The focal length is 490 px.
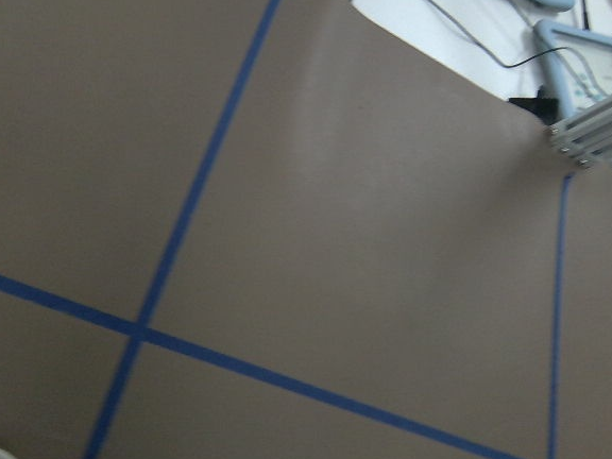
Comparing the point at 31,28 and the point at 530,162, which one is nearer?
the point at 31,28

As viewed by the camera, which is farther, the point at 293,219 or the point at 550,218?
the point at 550,218

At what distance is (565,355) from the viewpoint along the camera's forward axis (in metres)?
0.467

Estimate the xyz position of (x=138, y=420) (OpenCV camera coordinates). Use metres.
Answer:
(-0.115, 0.131, 0.340)

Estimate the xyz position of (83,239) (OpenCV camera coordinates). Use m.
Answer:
(-0.160, 0.007, 0.359)

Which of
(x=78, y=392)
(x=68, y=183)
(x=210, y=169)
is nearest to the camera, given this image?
(x=78, y=392)

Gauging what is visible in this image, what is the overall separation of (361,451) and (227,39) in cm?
36.3

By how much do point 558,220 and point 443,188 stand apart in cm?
13.8

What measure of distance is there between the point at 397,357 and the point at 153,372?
19.5 cm

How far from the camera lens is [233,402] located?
362 millimetres

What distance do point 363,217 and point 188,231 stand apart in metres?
0.152

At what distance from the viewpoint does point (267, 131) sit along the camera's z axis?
0.428 metres

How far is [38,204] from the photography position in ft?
1.166

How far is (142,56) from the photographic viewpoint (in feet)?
1.343

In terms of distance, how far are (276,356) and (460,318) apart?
0.173m

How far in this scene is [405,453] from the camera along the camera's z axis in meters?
0.393

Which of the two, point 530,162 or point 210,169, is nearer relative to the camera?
point 210,169

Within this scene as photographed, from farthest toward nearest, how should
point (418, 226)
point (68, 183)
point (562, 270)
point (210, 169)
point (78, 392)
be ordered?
point (562, 270)
point (418, 226)
point (210, 169)
point (68, 183)
point (78, 392)

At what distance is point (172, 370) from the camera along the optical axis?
1.165 ft

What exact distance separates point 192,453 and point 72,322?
123mm

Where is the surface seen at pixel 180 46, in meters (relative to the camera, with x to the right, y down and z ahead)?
(-0.107, -0.156, 0.423)

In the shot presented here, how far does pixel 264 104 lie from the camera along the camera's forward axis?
17.08 inches

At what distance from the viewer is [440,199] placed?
0.467m
